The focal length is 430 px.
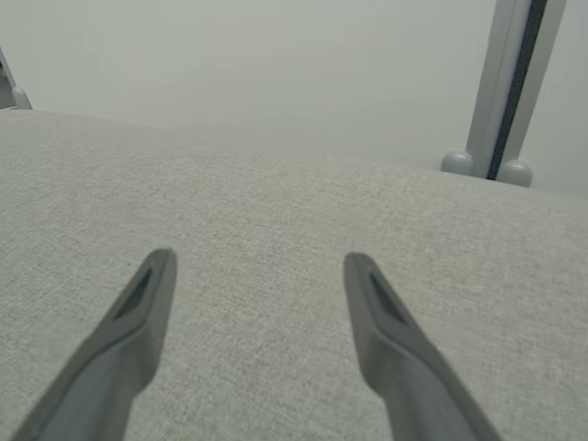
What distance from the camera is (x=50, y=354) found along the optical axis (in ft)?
0.604

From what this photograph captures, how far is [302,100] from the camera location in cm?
65.0

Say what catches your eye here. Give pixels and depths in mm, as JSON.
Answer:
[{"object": "grey post", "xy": [514, 44], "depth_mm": 499}]

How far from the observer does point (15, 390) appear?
170mm

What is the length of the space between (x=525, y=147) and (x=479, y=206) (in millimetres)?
328

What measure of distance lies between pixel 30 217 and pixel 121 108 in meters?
0.637

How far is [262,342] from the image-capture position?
0.186m

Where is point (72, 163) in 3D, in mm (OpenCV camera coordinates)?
(-189, -49, 353)

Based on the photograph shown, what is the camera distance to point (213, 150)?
1.234 feet

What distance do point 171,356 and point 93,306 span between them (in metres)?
0.056

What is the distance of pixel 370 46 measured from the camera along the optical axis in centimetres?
56.5

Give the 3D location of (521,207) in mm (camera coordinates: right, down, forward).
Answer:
(145, -8, 280)

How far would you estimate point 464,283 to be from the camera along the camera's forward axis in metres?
0.214

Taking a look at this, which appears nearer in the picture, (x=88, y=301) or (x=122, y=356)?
(x=122, y=356)

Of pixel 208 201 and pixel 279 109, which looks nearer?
pixel 208 201

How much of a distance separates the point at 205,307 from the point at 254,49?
530 mm

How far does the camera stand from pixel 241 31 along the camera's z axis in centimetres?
63.6
